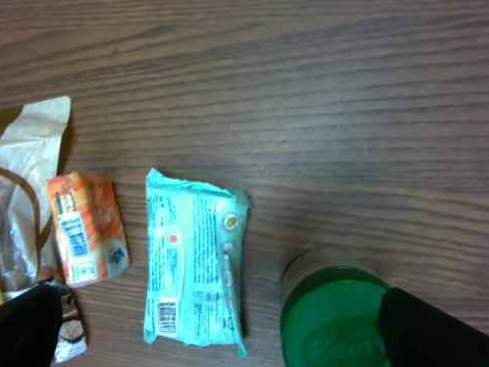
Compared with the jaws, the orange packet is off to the left.
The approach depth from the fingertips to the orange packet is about 10.8 cm.
